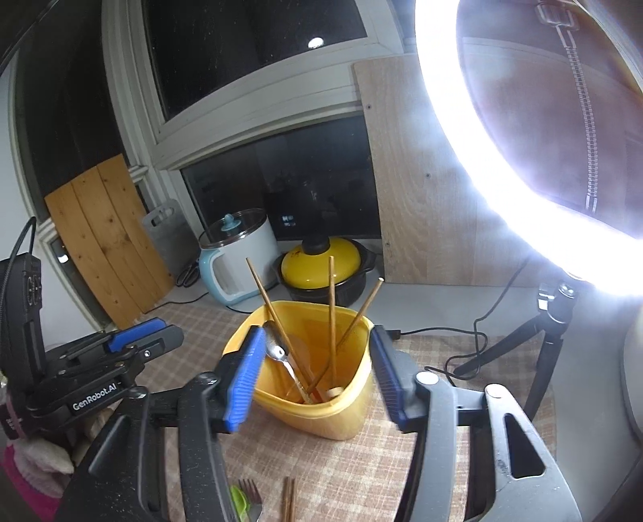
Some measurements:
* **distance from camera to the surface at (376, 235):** 22.6 in
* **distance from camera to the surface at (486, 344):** 11.6 in
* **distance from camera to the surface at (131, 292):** 21.7 in
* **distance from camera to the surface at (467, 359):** 11.4 in
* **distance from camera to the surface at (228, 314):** 19.9 in
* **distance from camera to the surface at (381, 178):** 15.0 in
